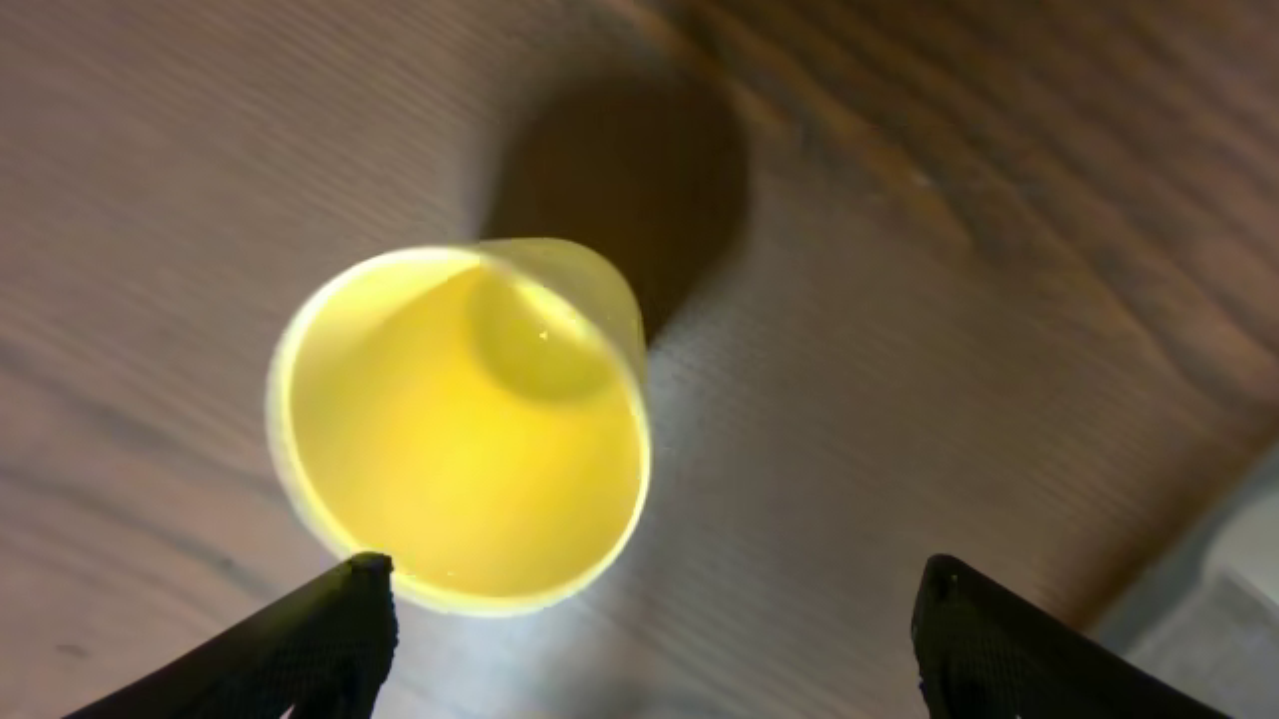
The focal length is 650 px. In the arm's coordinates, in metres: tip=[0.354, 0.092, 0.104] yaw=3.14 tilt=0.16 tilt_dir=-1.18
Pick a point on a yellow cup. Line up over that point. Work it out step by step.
Yellow cup: at (472, 430)
Going straight down, the gripper lands at: (666, 354)
Error right in the image ≈ -0.053 m
Error up in the image ≈ -0.014 m
Image right, in the arm's axes = (cos(yaw), sin(yaw)) = (cos(3.14), sin(3.14)) = (-1.000, 0.002)
Image up, in the arm's axes = (-sin(yaw), cos(yaw)) = (-0.002, -1.000)
Move = error right × image right + error up × image up = -0.053 × (-1.000, 0.002) + (-0.014) × (-0.002, -1.000) = (0.053, 0.014) m
New position = tip + move = (0.354, 0.092) + (0.053, 0.014) = (0.407, 0.106) m
Length of the move = √(0.053² + 0.014²) = 0.055 m
Already lined up (within 0.02 m)? 0.055 ≥ 0.02, so no
